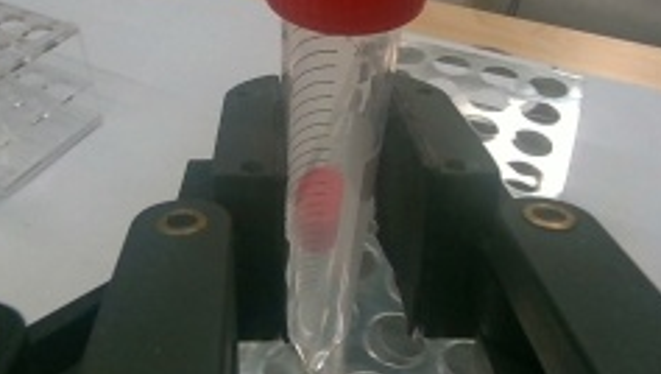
Where along the depth axis is point (23, 163), counting from the camera, in millimetres? 345 mm
Note to self: check how much farther point (642, 40) is from the camera than point (316, 233). Report lengths in millimetres. 1734 mm
Work out how far point (352, 54) is from the camera's viewpoint. Report lengths in millimetres. 71 mm
Which one is closer up, point (327, 57) or point (347, 227)? point (327, 57)
In this picture, how far from the camera is point (179, 160), in millimetres? 361 mm
Give the 3D distance separating point (347, 227) and point (642, 40). Report lengths in millimetres. 2013 mm
